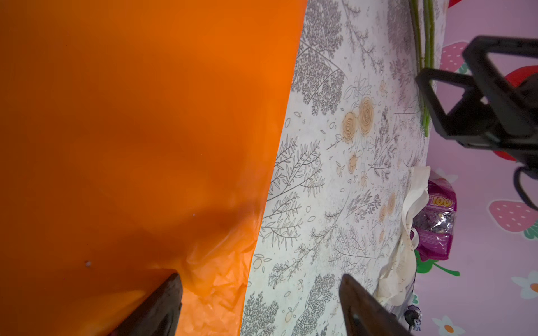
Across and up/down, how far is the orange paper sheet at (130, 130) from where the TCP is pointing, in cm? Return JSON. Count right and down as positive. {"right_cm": -5.1, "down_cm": -6.9}
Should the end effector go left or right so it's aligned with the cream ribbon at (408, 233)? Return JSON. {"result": "right"}
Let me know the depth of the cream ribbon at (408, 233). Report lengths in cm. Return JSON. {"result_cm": 37.8}
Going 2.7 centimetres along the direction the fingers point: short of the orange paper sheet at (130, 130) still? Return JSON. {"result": false}
